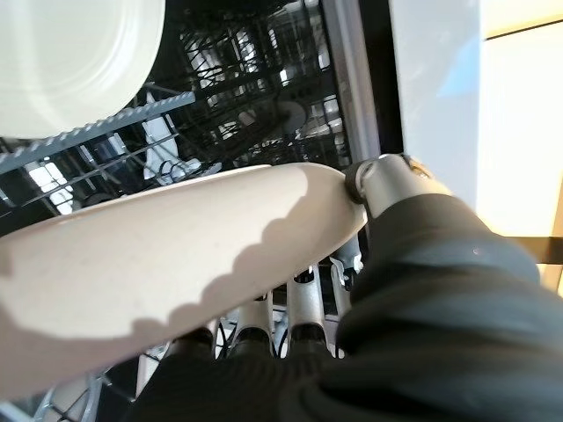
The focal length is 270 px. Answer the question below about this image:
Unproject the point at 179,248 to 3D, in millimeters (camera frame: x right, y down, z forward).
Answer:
(-29, 10, 79)

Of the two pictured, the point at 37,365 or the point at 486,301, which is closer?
the point at 486,301

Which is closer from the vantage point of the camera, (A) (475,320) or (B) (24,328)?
(A) (475,320)

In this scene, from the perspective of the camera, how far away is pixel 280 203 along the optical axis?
0.094 m

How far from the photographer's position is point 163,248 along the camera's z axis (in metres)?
0.077

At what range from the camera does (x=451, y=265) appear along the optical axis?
51 mm

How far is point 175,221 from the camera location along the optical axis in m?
0.080

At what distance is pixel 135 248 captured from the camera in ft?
0.245

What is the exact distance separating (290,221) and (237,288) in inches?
1.16

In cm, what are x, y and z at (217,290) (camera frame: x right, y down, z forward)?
(-1.8, 2.4, 8.3)

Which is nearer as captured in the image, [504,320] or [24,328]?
[504,320]

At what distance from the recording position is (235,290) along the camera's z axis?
0.278 ft

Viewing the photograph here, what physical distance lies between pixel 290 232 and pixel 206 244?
2.9cm

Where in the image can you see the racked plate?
(75, 61)

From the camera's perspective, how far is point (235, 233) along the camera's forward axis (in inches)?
3.39

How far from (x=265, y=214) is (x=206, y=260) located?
0.081ft

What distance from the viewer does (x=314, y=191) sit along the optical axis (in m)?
0.101
